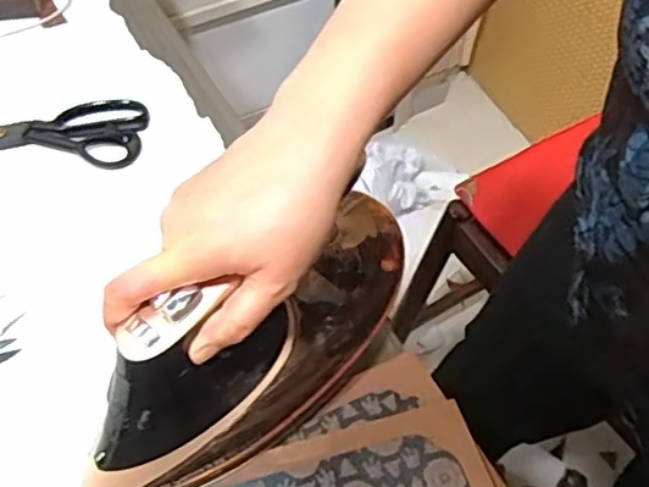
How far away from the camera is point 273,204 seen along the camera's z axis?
339mm

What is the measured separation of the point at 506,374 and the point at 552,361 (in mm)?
50

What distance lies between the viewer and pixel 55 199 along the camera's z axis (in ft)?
2.00

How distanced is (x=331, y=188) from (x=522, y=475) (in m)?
1.04

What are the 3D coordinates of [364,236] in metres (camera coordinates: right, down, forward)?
(0.027, -0.005, 0.487)

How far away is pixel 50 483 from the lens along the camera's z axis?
1.625 ft

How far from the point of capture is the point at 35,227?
59.1 cm

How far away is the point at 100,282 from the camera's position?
22.22 inches

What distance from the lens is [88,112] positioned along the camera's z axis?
664 millimetres

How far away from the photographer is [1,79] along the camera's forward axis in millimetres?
696

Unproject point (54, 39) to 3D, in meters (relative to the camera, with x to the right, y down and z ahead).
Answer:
(-0.289, -0.218, 0.748)

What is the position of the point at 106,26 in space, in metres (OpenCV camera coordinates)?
(-0.235, -0.234, 0.757)

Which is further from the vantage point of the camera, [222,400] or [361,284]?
[361,284]

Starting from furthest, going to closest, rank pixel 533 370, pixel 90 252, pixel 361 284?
pixel 533 370
pixel 90 252
pixel 361 284

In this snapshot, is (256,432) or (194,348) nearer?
(194,348)

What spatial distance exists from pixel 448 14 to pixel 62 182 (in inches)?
15.98

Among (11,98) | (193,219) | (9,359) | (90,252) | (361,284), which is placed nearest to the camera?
(193,219)

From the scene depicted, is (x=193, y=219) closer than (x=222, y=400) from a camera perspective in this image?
Yes

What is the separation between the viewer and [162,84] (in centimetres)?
69.3

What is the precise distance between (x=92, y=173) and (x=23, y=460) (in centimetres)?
25.4

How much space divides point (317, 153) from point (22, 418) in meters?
0.32

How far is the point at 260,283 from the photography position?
349 mm

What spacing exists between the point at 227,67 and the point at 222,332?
1.11 meters
